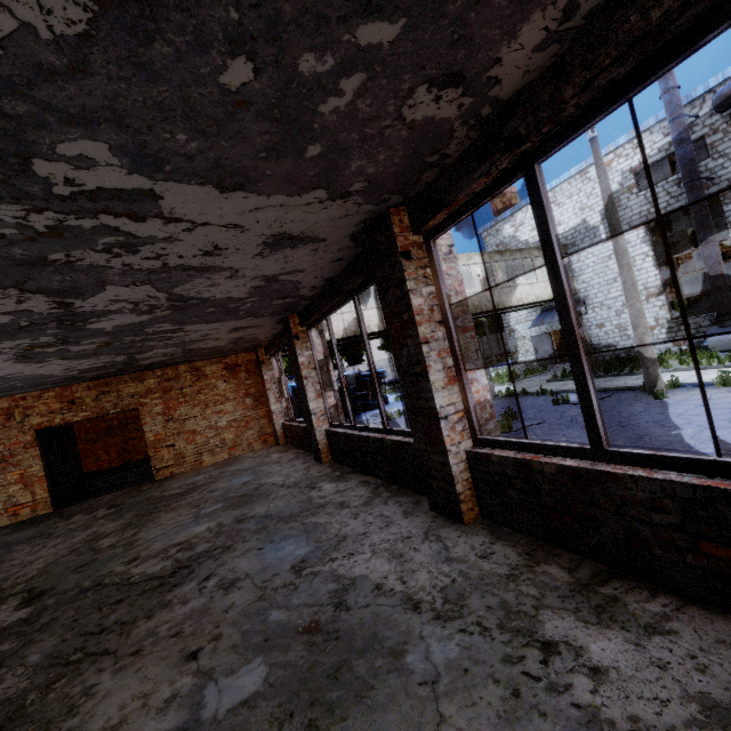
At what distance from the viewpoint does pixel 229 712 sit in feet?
6.75

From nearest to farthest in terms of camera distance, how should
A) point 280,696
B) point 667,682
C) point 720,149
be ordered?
point 667,682, point 280,696, point 720,149

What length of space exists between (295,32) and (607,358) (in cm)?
2464

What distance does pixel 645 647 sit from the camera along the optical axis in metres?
1.85

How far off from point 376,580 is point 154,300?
4.21 meters

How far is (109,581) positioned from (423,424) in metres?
4.07

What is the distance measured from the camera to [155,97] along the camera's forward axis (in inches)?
69.2

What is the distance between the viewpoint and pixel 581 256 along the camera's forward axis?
21578mm

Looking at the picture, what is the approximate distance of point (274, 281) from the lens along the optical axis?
16.8 ft

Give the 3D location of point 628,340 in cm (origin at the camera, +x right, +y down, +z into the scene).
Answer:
(1459, -136, 2025)

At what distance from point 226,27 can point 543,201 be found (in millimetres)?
2067

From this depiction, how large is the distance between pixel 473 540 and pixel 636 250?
21.9m

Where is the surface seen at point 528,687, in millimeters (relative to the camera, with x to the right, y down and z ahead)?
(798, 1576, 1792)

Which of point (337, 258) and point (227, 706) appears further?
point (337, 258)

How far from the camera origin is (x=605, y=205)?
469 inches

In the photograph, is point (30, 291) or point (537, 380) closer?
point (30, 291)

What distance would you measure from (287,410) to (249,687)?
9897 millimetres

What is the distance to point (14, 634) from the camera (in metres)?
3.53

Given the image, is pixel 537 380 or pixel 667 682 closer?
pixel 667 682

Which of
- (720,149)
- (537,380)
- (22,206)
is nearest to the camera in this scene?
(22,206)

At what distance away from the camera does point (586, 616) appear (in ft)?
7.00

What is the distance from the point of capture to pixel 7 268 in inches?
119

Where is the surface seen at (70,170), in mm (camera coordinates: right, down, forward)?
(-1696, -1119, 2100)
